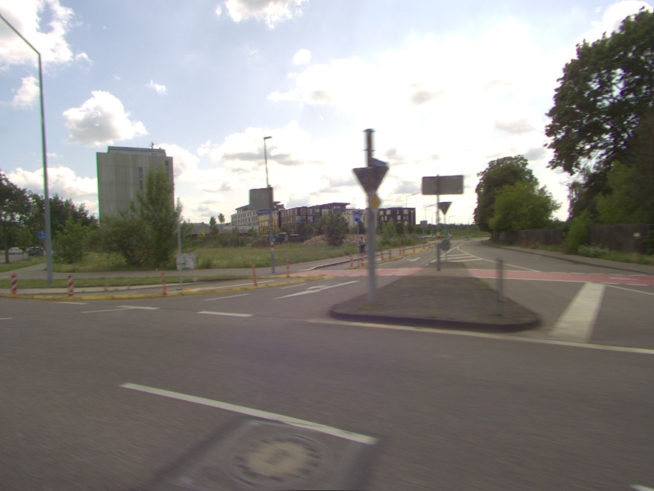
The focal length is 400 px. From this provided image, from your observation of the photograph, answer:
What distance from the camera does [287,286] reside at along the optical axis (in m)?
14.1

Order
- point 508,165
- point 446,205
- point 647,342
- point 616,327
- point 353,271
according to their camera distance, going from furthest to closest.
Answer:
point 508,165 → point 446,205 → point 353,271 → point 616,327 → point 647,342

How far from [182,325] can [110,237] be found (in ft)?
66.0

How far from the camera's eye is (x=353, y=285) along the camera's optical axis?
1379cm

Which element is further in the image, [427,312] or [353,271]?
[353,271]

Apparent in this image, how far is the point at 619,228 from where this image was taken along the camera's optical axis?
24.7 m

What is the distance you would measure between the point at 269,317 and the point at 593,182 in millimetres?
46565

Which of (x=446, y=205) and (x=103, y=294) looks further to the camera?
(x=446, y=205)

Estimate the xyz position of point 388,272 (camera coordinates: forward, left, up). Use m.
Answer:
(18.93, -2.89, -1.21)

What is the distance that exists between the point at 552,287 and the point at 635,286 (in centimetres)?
272

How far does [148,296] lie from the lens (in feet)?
40.3

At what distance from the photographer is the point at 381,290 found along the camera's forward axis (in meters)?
11.1

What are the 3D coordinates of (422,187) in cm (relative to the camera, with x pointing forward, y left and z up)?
(1837, -431, 253)

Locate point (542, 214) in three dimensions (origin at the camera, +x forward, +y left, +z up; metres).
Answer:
(56.09, -29.68, 4.05)

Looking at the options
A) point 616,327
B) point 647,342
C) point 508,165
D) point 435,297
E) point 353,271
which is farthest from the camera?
point 508,165

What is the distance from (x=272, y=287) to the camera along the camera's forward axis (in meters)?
14.2

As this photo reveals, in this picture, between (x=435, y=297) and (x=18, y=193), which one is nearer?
(x=435, y=297)

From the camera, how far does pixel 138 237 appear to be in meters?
25.3

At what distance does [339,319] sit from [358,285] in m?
5.78

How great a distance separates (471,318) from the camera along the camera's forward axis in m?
7.25

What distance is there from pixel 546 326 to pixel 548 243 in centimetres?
3690

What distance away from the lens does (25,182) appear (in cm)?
4300

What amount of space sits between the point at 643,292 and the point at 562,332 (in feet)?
22.9
